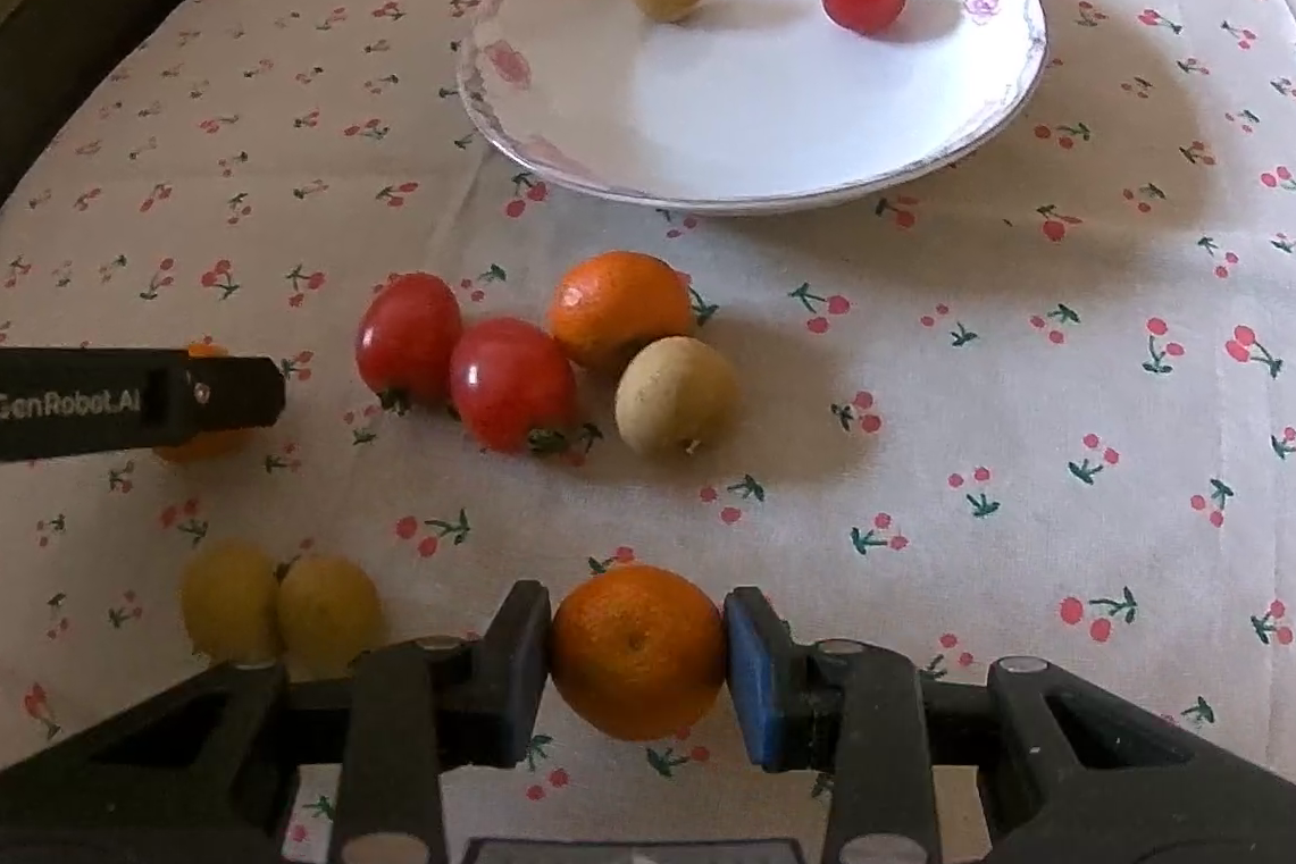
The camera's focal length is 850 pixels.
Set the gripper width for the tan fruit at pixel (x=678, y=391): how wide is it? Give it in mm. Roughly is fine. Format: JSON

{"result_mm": 28}

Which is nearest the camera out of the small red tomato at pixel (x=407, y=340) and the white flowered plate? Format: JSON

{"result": "small red tomato"}

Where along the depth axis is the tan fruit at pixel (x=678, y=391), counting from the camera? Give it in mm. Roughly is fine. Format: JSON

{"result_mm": 190}

